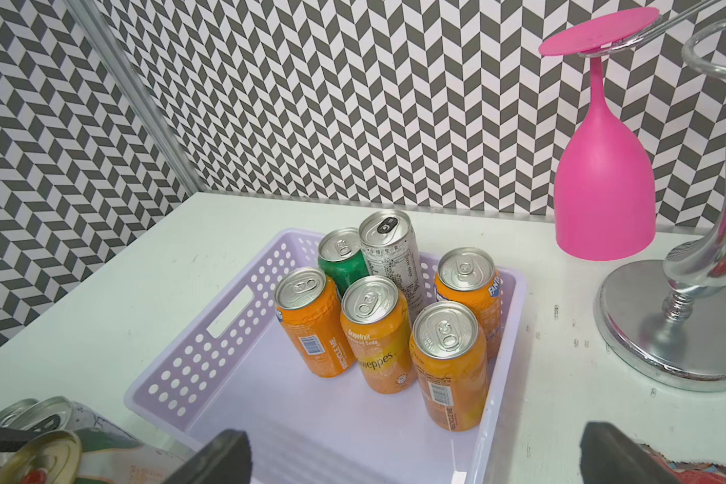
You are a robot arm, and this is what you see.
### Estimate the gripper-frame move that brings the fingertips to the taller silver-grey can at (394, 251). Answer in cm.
left by 0.3 cm, down by 7.1 cm and forward by 23.5 cm

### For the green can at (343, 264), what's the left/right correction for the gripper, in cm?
left by 5.7 cm

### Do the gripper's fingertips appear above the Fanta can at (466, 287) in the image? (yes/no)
no

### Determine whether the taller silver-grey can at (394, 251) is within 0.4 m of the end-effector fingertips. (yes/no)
yes

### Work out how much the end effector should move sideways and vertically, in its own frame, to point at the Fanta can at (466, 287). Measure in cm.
right by 6.1 cm and down by 8.6 cm

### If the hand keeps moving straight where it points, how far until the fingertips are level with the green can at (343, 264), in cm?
25.3 cm

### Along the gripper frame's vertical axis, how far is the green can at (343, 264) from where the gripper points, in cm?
down by 9.6 cm

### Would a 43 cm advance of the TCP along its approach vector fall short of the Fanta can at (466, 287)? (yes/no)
no

